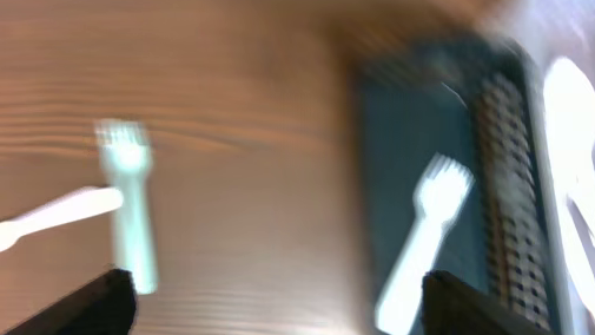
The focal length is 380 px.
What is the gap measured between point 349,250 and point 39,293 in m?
0.295

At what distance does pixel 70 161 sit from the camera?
0.356 meters

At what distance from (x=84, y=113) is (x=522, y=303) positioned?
425 mm

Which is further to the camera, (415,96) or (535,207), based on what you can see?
(415,96)

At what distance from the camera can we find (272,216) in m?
0.358

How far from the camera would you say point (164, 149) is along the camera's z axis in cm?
35.8

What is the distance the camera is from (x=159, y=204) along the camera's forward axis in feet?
1.168

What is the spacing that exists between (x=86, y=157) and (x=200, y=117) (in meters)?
0.118

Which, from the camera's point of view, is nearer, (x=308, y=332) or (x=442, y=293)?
(x=442, y=293)

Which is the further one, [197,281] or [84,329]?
[197,281]

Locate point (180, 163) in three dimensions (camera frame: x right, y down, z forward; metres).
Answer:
(-0.111, -0.004, 0.358)

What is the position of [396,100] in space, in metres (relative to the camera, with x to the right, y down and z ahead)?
(0.091, -0.062, 0.358)

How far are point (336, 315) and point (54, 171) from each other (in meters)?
0.300

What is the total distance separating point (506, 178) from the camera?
1.075ft

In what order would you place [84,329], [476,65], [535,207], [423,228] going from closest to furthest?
[84,329] < [535,207] < [476,65] < [423,228]

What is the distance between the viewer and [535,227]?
0.307m

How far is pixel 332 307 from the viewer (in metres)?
0.355

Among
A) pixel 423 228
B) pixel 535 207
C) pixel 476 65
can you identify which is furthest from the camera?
pixel 423 228

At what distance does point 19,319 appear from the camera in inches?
13.72

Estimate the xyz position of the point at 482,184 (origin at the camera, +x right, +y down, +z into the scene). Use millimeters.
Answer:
(164, 15, 351)

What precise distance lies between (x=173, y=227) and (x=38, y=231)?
0.435 ft

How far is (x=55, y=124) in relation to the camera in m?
0.358

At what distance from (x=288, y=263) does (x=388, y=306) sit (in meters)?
0.097
